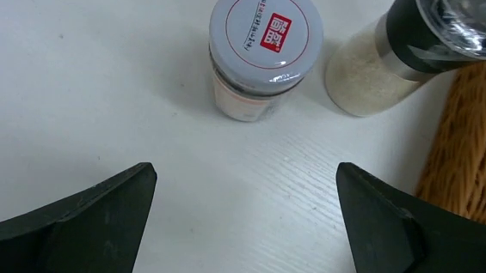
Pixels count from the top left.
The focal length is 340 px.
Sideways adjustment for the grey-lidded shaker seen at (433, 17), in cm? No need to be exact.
9 centimetres right
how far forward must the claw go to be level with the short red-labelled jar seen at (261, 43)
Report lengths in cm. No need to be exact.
7 centimetres
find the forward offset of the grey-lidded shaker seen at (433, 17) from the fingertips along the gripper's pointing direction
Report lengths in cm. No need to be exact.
5 centimetres
